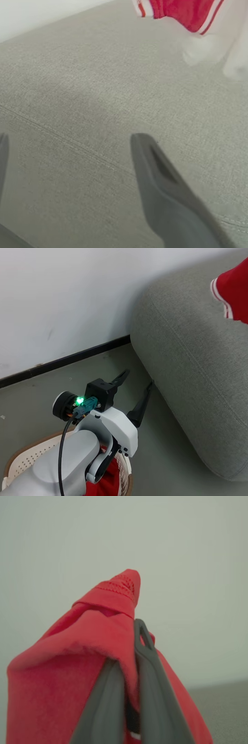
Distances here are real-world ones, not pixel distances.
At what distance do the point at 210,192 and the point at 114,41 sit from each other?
1.087 feet

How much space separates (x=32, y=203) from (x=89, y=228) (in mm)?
89

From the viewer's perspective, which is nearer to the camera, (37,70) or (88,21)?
(37,70)

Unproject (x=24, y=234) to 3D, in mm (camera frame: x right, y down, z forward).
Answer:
(-154, 172, 457)

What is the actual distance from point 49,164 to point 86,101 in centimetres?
9.9

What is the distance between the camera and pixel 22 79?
0.428 meters

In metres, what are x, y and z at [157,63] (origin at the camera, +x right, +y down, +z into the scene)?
(0.054, -0.102, 0.524)

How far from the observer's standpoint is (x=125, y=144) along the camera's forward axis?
38.0 centimetres

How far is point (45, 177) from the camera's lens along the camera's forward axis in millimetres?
390

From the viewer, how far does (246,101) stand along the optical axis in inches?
19.23

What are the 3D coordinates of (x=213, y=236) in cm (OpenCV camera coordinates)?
(2.0, 2.5, 7.3)

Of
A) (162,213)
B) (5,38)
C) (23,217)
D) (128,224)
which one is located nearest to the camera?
(162,213)

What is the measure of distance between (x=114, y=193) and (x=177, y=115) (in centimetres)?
13.8

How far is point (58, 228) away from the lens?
409mm

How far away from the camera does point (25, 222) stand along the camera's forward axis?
1.440 ft

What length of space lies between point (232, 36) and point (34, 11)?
48.5 centimetres

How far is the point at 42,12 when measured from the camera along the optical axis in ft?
2.213

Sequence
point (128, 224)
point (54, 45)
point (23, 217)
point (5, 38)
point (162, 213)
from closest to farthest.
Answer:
point (162, 213)
point (128, 224)
point (23, 217)
point (54, 45)
point (5, 38)

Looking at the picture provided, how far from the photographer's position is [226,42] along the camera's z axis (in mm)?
313

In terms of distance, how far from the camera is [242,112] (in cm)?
46.0

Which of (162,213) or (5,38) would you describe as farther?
(5,38)

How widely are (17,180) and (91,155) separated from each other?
0.395 ft
